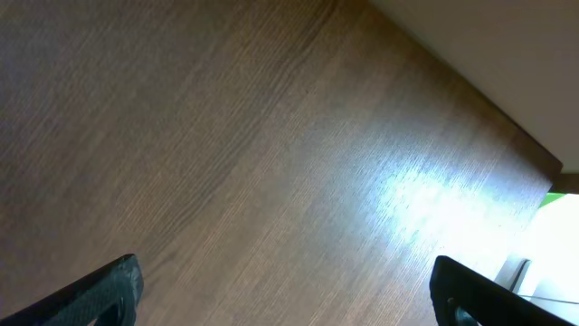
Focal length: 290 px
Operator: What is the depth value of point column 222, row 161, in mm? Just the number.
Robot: 335
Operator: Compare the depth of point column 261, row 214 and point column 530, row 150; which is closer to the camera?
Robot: point column 261, row 214
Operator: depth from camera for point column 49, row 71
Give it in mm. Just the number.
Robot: 303
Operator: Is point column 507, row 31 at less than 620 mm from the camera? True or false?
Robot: True
